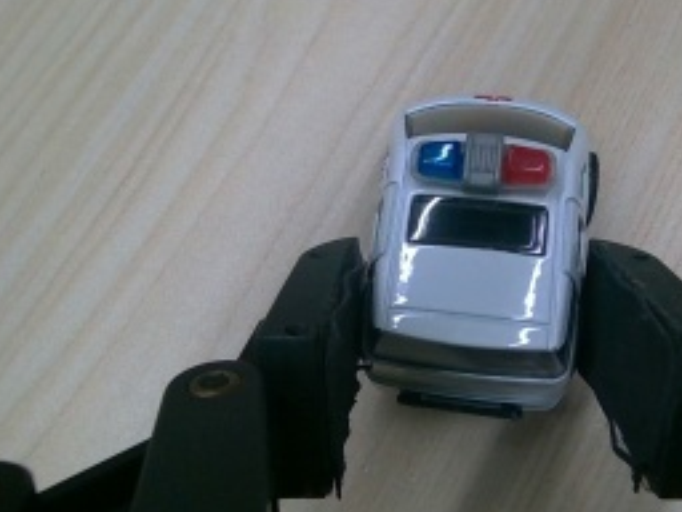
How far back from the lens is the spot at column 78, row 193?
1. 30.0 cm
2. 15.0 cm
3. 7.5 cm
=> 2
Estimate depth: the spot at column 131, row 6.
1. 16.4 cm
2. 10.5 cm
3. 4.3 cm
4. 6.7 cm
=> 1
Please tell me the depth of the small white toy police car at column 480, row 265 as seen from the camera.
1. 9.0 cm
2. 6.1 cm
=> 1
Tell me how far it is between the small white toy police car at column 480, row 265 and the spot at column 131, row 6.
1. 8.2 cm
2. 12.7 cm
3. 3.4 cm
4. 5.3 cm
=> 2
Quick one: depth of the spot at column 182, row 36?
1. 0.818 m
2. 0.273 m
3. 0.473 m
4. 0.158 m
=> 4
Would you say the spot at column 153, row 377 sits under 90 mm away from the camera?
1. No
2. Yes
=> 1
